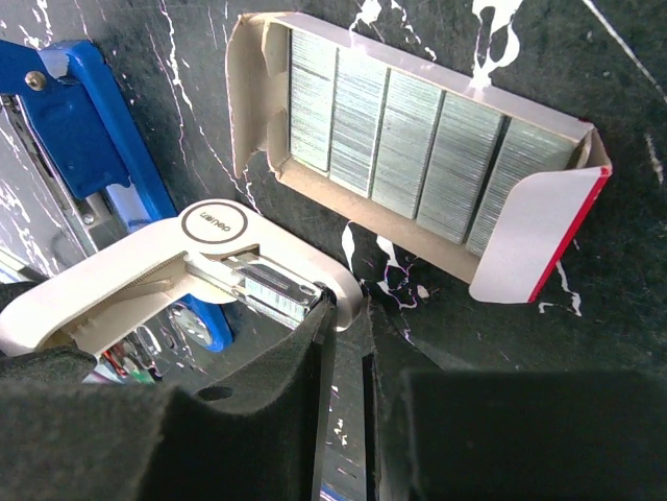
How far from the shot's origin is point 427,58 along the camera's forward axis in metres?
0.091

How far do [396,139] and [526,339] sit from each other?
64mm

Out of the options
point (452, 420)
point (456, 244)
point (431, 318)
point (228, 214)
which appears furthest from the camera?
point (228, 214)

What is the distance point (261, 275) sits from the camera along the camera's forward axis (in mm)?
149

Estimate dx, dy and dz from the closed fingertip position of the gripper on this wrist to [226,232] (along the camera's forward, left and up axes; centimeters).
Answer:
(0.4, 3.9, 2.5)

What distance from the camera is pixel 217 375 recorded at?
0.963 feet

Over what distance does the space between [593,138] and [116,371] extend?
442mm

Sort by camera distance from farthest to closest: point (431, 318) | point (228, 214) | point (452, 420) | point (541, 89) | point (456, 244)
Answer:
1. point (228, 214)
2. point (431, 318)
3. point (456, 244)
4. point (541, 89)
5. point (452, 420)

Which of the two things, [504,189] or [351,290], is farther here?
[351,290]

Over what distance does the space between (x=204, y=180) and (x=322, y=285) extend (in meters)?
0.061

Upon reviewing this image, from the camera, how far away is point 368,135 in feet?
0.338

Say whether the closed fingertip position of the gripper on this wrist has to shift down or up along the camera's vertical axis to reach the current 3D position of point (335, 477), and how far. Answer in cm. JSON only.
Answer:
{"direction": "down", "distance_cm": 12.2}

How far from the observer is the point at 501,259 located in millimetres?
83

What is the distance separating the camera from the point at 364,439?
217 millimetres

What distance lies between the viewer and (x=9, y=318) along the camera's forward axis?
0.125 metres

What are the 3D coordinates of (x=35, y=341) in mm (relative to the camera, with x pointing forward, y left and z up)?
(122, 77, -24)

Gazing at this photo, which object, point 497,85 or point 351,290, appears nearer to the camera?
point 497,85

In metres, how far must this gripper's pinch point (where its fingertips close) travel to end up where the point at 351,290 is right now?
0.008

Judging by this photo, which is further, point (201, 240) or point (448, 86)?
point (201, 240)

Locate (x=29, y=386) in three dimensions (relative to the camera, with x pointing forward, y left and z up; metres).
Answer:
(0.035, 0.023, -0.010)

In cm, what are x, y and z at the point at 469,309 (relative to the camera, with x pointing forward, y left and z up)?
(12.4, -3.8, -1.6)

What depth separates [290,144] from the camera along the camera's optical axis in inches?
4.74

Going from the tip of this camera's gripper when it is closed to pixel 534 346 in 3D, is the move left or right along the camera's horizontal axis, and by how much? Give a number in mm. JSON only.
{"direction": "right", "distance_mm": 49}

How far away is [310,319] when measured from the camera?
12.3 centimetres

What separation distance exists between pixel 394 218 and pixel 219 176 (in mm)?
76

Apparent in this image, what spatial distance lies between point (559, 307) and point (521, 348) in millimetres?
20
